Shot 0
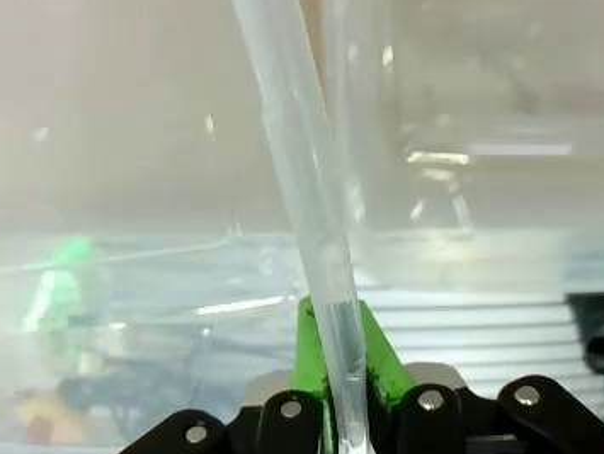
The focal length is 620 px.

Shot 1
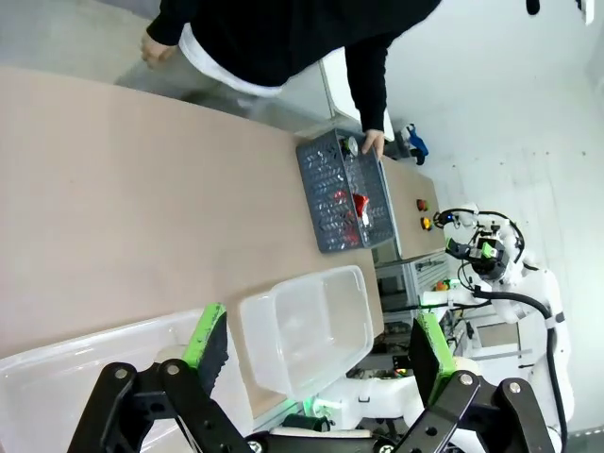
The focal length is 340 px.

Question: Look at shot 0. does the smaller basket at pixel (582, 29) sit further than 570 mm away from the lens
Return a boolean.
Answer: False

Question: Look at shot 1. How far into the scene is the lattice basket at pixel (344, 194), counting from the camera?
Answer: Roughly 766 mm.

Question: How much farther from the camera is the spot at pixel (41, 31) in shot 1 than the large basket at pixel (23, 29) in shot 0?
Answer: 729 mm.

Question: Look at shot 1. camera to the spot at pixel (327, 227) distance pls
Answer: Roughly 797 mm.

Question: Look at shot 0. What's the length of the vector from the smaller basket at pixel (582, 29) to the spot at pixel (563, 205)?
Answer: Roughly 121 mm.

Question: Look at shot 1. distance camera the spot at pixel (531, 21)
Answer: Roughly 1717 mm.

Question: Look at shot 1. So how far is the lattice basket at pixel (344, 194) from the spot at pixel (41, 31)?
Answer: Roughly 1503 mm.

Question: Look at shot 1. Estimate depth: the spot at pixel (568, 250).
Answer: Roughly 2217 mm.

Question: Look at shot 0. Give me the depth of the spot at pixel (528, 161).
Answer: Roughly 369 mm.

